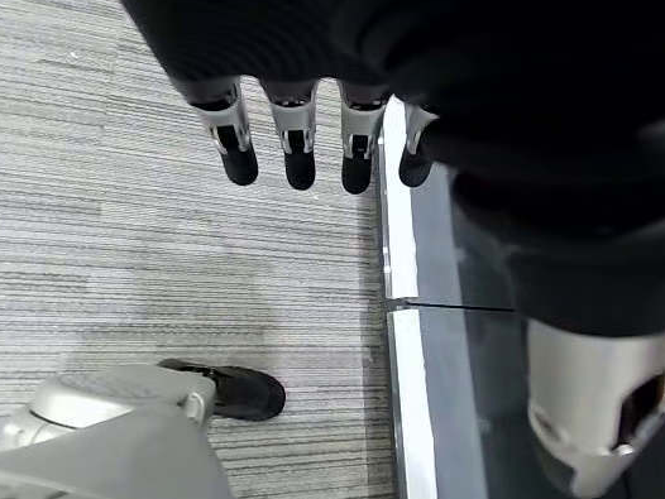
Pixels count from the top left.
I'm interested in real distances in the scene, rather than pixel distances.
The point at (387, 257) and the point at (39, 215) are 0.490 meters apart.
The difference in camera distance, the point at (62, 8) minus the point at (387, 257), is 0.098 meters.
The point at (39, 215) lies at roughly 0.576 meters from the camera.
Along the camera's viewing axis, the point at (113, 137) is 0.635 meters out.
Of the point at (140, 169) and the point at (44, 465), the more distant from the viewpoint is the point at (140, 169).
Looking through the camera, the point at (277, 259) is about 0.638 meters away.
